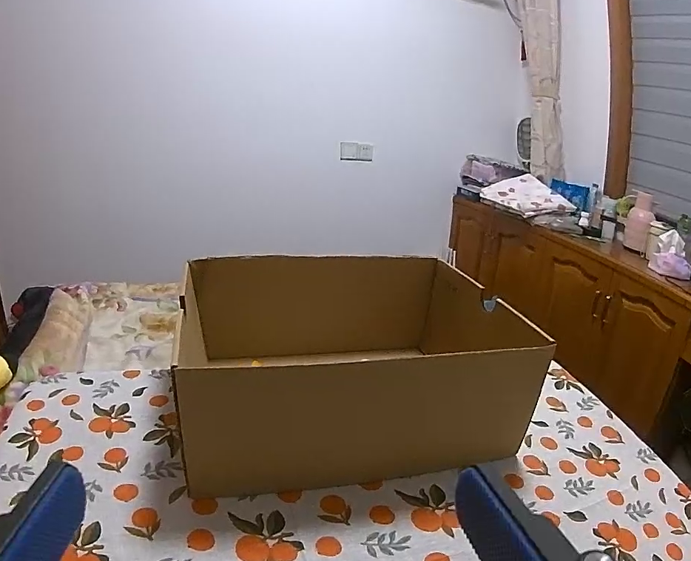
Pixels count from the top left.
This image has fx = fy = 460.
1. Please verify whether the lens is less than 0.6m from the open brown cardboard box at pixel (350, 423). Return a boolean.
true
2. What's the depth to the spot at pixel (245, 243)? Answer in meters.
2.21m
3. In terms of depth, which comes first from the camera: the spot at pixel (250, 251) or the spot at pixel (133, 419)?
the spot at pixel (133, 419)
